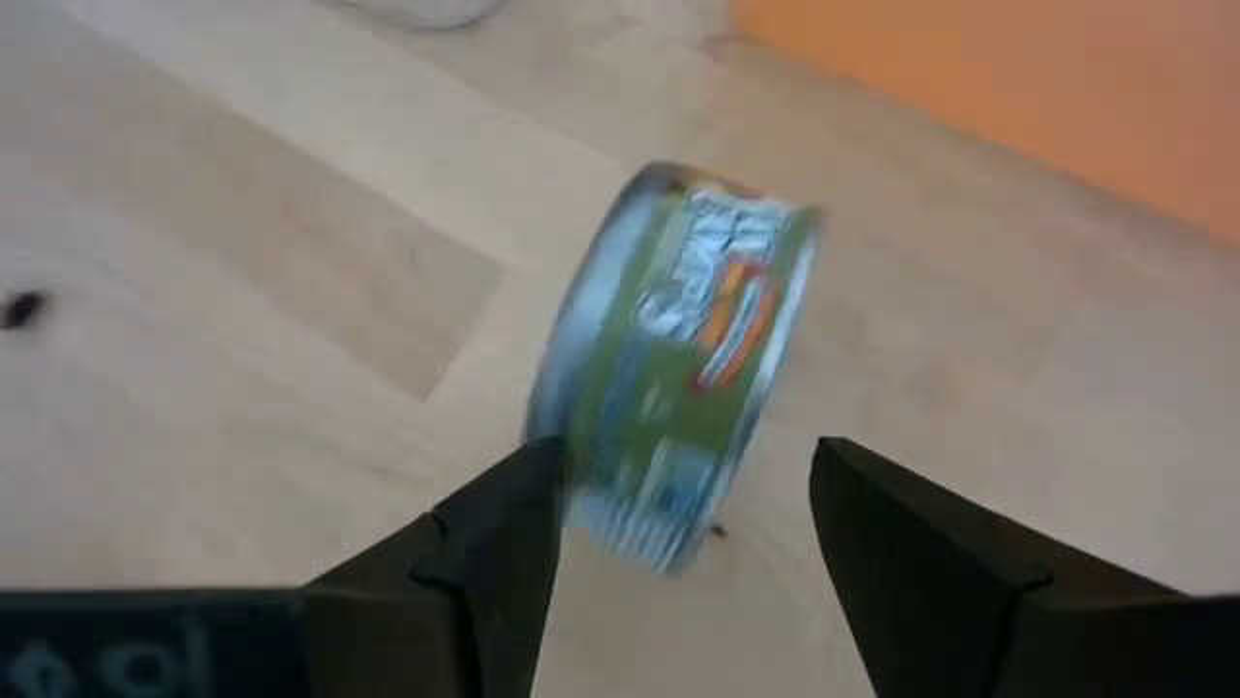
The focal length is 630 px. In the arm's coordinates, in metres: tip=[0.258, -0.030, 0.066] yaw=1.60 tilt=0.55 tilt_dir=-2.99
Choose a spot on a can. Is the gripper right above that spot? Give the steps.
Can: at (682, 301)
Where the gripper would land: (683, 459)
Error right in the picture ≈ 0.001 m
Error up in the picture ≈ 0.024 m
Picture right, in the arm's axes = (cos(yaw), sin(yaw)) = (cos(1.60), sin(1.60)) = (-0.029, 1.000)
Picture up, in the arm's axes = (-sin(yaw), cos(yaw)) = (-1.000, -0.029)
Move = error right × picture right + error up × picture up = 0.001 × (-0.029, 1.000) + 0.024 × (-1.000, -0.029) = (-0.024, 0.000) m
Goal = tip + move = (0.258, -0.030) + (-0.024, 0.000) = (0.234, -0.030) m
Length of the move = √((-0.024)² + 0.000²) = 0.024 m
Lined up (within 0.02 m)? 0.024 ≥ 0.02, so no
